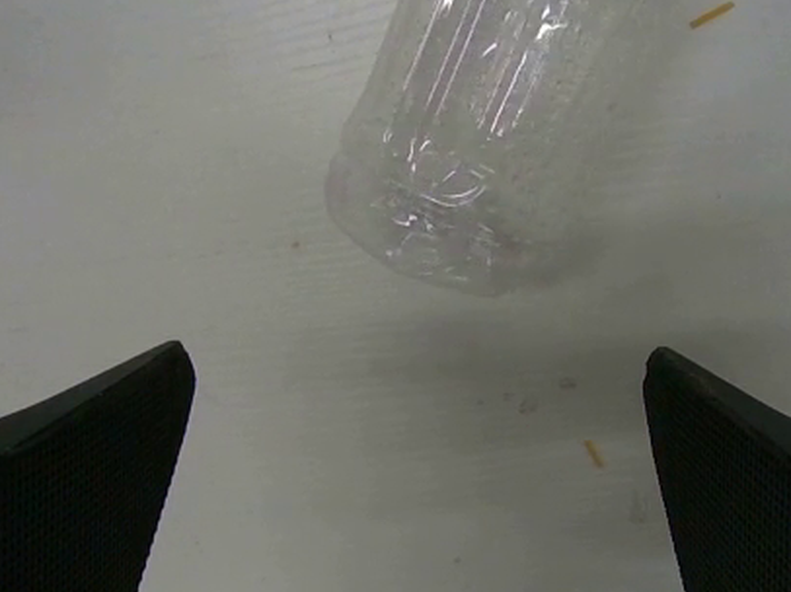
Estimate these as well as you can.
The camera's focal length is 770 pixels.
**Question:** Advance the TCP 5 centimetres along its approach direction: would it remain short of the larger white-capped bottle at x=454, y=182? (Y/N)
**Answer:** Y

